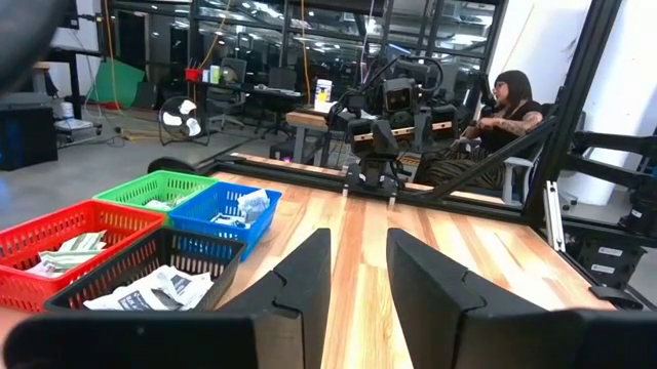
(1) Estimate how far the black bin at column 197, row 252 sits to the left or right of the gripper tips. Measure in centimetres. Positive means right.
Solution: -16.8
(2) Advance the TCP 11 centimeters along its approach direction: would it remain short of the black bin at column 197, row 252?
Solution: Yes.
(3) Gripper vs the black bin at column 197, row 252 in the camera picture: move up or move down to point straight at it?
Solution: down
